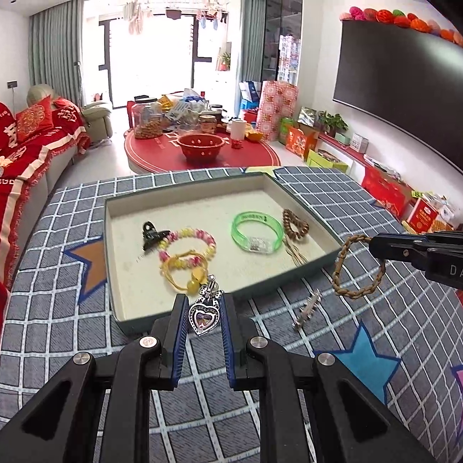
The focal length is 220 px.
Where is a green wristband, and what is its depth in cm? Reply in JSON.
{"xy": [248, 243], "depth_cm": 28.0}
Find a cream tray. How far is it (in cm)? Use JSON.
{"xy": [141, 296], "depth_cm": 23.0}
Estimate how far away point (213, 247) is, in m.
0.276
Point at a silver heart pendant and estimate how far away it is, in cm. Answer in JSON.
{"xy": [203, 317], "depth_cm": 12.0}
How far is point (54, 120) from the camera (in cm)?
136.7
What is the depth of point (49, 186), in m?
1.142
